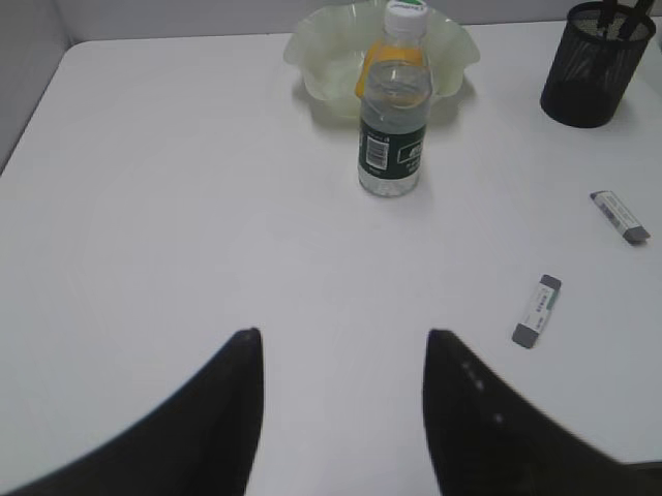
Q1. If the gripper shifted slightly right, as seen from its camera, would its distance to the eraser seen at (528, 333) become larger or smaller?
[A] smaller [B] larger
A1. [A] smaller

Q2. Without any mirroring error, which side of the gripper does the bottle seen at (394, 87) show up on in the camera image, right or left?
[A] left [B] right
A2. [B] right

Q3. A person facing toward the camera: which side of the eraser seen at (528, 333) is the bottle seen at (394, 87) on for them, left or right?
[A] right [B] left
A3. [A] right

